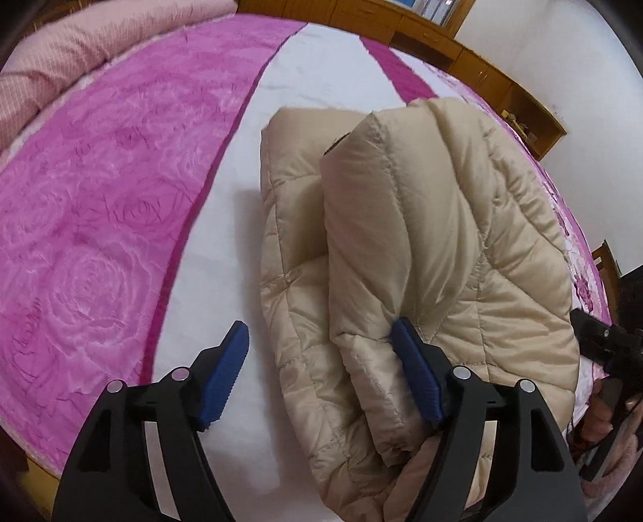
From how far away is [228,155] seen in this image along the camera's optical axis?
0.221 meters

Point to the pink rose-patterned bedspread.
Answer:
(101,209)

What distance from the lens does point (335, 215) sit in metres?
0.113

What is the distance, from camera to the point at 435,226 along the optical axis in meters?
0.109

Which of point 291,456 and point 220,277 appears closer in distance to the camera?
point 291,456

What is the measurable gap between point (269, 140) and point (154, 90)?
0.315m

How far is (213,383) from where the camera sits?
7.1cm

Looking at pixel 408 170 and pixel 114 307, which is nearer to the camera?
pixel 408 170

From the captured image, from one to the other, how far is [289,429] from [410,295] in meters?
0.104

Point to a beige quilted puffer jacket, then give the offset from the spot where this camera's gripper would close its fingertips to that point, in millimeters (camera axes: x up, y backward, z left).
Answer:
[422,225], offset (52, 25, -47)

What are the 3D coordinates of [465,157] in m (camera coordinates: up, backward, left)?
(0.065, -0.123, -0.089)

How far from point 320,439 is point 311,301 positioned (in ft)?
0.219

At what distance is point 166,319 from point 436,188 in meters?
0.172

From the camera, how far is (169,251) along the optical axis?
155 millimetres

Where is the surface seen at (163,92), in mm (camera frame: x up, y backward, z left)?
(259, -255, 238)

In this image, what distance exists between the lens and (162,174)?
0.623 ft

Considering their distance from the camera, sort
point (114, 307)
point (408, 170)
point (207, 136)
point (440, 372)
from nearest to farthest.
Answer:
point (440, 372), point (408, 170), point (114, 307), point (207, 136)

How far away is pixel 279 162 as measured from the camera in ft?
0.448

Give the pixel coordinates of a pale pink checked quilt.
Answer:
(60, 60)

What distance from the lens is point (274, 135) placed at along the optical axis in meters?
0.147
